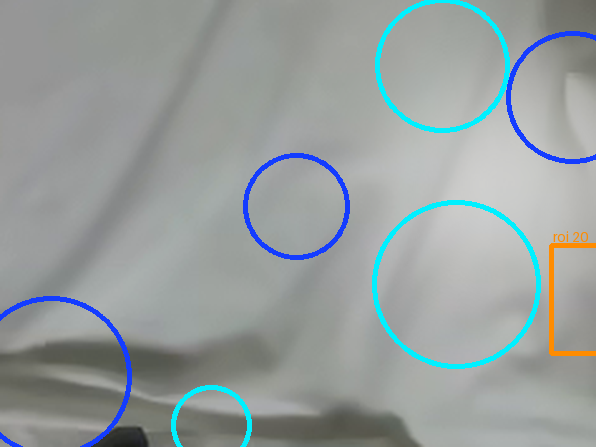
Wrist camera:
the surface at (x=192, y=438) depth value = 29.3 cm
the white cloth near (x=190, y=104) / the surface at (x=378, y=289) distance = 8.4 cm
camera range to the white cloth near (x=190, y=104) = 26.6 cm
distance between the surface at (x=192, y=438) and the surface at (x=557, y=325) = 13.3 cm
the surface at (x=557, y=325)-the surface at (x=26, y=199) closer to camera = The surface at (x=557, y=325)
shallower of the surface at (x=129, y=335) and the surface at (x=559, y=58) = The surface at (x=559, y=58)
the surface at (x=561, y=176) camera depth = 22.5 cm
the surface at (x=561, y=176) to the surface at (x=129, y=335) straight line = 16.1 cm
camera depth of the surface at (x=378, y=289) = 25.8 cm
